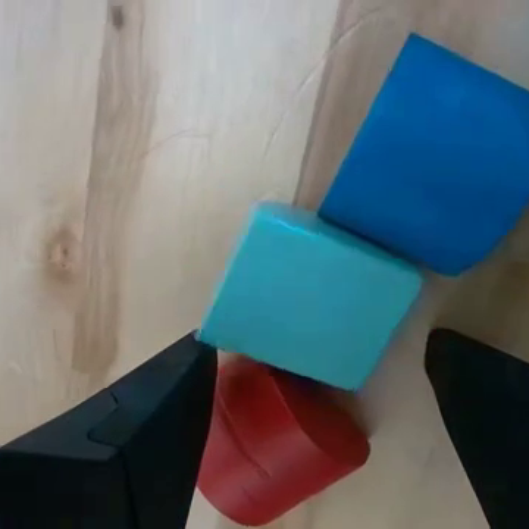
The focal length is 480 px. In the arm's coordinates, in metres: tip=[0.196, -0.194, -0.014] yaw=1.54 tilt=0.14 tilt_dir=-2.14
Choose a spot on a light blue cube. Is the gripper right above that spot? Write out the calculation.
Light blue cube: at (310, 299)
Going straight down, the gripper lands at: (319, 352)
Offset right in the image ≈ -0.002 m
Offset up in the image ≈ 0.021 m
Image right, in the arm's axes = (cos(yaw), sin(yaw)) = (cos(1.54), sin(1.54)) = (0.031, 1.000)
Image up, in the arm's axes = (-sin(yaw), cos(yaw)) = (-1.000, 0.031)
Move = offset right × image right + offset up × image up = -0.002 × (0.031, 1.000) + 0.021 × (-1.000, 0.031) = (-0.021, -0.001) m
Goal = tip + move = (0.196, -0.194) + (-0.021, -0.001) = (0.175, -0.195) m
Length of the move = √((-0.021)² + (-0.001)²) = 0.021 m
Lined up (within 0.02 m)? 0.021 ≥ 0.02, so no
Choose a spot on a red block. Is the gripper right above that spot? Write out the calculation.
Red block: at (272, 450)
Going straight down, the gripper lands at: (319, 352)
Offset right in the image ≈ -0.009 m
Offset up in the image ≈ -0.010 m
Image right, in the arm's axes = (cos(yaw), sin(yaw)) = (cos(1.54), sin(1.54)) = (0.031, 1.000)
Image up, in the arm's axes = (-sin(yaw), cos(yaw)) = (-1.000, 0.031)
Move = offset right × image right + offset up × image up = -0.009 × (0.031, 1.000) + (-0.010) × (-1.000, 0.031) = (0.010, -0.009) m
Goal = tip + move = (0.196, -0.194) + (0.010, -0.009) = (0.206, -0.203) m
Length of the move = √(0.010² + (-0.009)²) = 0.013 m
Lined up (within 0.02 m)? 0.013 < 0.02, so yes
